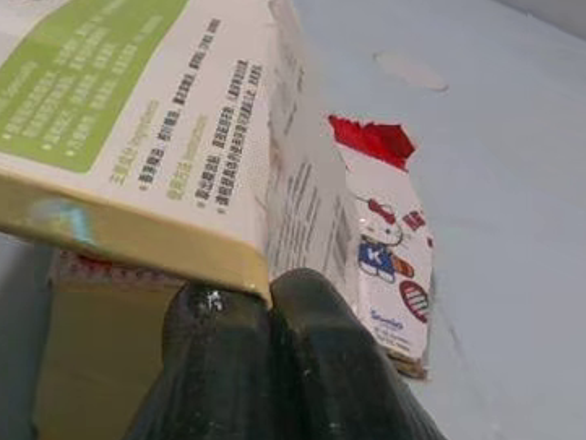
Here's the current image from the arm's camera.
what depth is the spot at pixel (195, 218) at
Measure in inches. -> The camera sees the spot at pixel (195, 218) at a depth of 3.8 in.
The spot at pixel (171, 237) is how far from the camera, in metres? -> From where the picture was taken, the spot at pixel (171, 237) is about 0.094 m away.
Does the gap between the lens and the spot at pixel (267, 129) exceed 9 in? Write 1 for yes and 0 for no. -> 0
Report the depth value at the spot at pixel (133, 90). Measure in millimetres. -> The spot at pixel (133, 90) lies at roughly 120 mm from the camera.
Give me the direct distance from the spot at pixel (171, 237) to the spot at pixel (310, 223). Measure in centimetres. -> The segment joining the spot at pixel (171, 237) and the spot at pixel (310, 223) has a length of 5.2 cm.
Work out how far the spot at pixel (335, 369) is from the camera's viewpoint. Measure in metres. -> The camera sees the spot at pixel (335, 369) at a depth of 0.069 m.
